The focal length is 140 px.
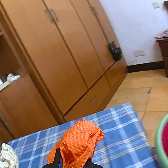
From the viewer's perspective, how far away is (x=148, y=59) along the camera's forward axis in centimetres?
204.3

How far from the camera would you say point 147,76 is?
76.24 inches

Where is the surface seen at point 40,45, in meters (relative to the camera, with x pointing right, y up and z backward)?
(-0.309, 0.298, -0.982)

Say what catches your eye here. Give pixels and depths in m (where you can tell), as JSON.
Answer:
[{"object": "orange mesh bag", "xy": [77, 143]}, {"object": "paper wad", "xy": [6, 161], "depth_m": 0.160}]

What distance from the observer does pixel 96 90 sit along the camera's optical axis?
1.459m

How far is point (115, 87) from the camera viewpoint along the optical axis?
1.865 meters

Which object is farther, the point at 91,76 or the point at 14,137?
the point at 91,76

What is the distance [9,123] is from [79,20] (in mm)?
1203

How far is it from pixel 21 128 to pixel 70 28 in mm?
976

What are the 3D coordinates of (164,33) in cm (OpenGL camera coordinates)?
(104.4, 72.0, -156.2)

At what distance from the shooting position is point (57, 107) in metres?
1.027

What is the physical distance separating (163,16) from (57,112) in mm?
1881

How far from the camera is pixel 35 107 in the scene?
3.147 ft

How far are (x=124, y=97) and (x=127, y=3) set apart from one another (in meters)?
1.383

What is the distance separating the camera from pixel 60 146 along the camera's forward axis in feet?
0.330

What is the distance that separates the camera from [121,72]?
6.733 ft

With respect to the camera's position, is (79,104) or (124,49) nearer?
(79,104)

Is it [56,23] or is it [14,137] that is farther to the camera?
[56,23]
